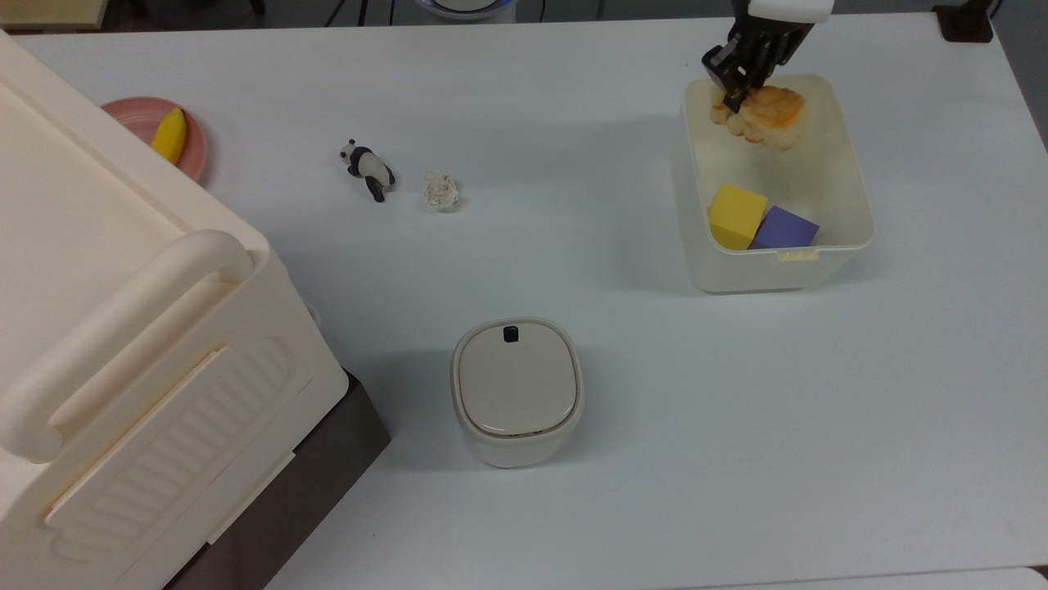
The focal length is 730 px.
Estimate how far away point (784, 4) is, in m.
0.579
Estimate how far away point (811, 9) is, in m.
0.579
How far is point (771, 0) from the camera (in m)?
0.580
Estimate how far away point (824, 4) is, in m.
0.575
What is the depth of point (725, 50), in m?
0.693
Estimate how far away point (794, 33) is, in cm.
73.4
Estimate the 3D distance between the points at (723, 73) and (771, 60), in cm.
6.9
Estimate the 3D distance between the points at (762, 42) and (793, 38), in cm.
6.7
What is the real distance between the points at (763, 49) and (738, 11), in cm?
4.7
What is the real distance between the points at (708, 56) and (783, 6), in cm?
12.1
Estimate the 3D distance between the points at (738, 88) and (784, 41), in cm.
6.3
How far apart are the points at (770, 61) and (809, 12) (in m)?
0.152
